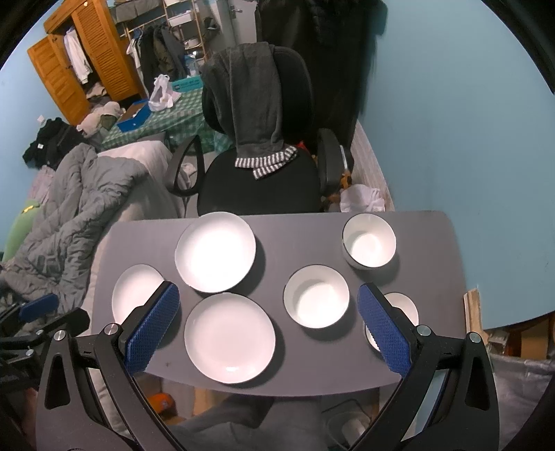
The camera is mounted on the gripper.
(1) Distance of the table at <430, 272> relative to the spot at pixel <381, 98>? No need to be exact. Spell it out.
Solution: Twenty-eight inches
